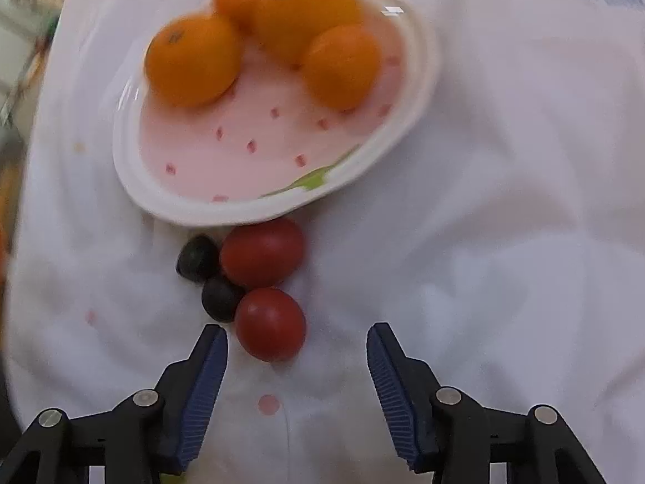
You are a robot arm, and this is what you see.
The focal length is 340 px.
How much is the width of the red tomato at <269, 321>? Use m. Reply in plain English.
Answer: Width-wise, the red tomato at <269, 321> comes in at 0.030 m.
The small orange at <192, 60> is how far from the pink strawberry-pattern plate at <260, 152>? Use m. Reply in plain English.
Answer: The distance from the pink strawberry-pattern plate at <260, 152> to the small orange at <192, 60> is 0.067 m.
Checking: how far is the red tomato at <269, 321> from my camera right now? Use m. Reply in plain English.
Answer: Measured from the camera, the red tomato at <269, 321> is 0.138 m away.
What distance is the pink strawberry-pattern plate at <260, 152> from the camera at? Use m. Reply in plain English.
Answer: From the lens, the pink strawberry-pattern plate at <260, 152> is about 0.182 m away.
